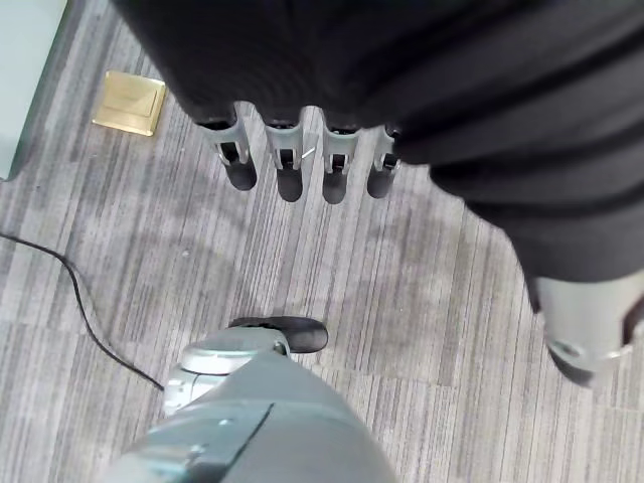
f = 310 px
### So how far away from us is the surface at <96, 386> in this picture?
~0.558 meters

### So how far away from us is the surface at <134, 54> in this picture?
~0.577 meters

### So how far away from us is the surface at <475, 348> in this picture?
~0.587 meters

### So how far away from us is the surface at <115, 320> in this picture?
~0.563 meters

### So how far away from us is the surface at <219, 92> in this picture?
~0.081 meters

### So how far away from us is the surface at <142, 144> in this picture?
~0.572 meters

